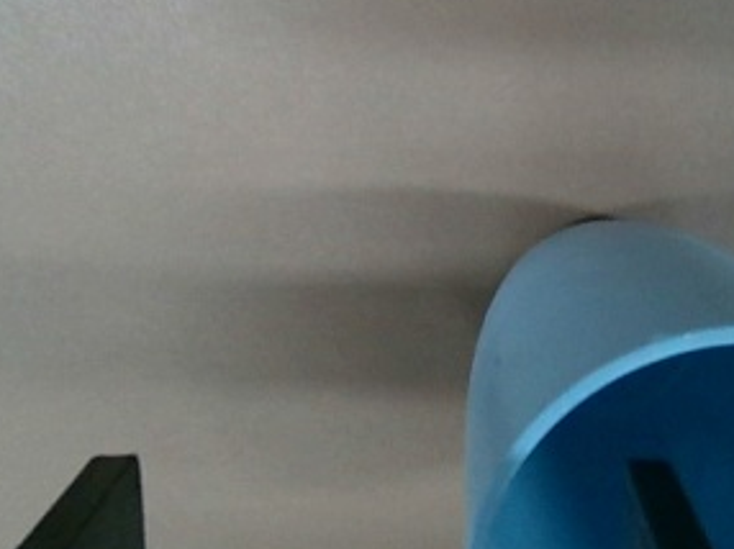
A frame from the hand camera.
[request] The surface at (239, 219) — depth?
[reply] 23.4 cm
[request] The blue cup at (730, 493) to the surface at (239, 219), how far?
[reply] 12.3 cm
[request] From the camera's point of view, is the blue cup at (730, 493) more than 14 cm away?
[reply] yes
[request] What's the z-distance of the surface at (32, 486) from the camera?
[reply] 25.7 cm
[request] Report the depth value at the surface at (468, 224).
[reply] 23.3 cm
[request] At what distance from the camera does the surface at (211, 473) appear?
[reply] 25.4 cm
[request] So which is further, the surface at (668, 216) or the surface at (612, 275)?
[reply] the surface at (668, 216)
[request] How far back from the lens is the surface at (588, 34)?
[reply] 21.8 cm
